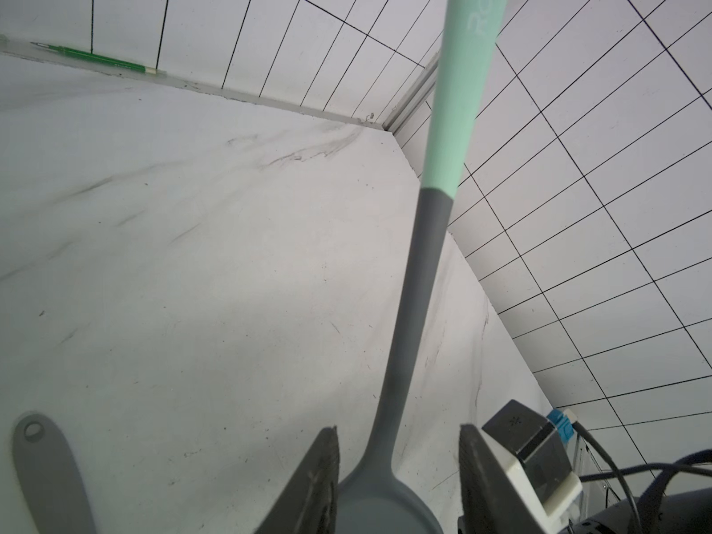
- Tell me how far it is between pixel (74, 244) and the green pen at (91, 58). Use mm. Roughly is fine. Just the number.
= 203
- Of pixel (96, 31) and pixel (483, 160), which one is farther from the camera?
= pixel (483, 160)
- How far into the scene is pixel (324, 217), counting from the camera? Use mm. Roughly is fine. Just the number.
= 423
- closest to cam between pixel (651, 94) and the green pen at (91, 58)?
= green pen at (91, 58)
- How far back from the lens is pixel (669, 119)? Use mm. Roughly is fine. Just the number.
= 384
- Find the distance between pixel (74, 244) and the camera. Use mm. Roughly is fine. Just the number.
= 253
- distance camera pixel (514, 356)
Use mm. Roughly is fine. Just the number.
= 557
